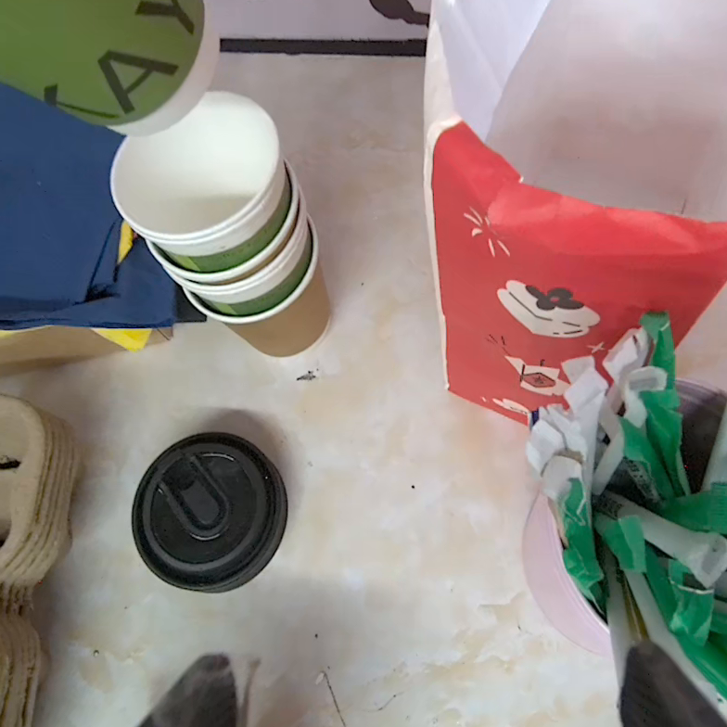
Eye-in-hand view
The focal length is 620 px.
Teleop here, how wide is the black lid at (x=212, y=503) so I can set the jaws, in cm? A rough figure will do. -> About 9 cm
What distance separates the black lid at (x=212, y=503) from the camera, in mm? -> About 375 mm
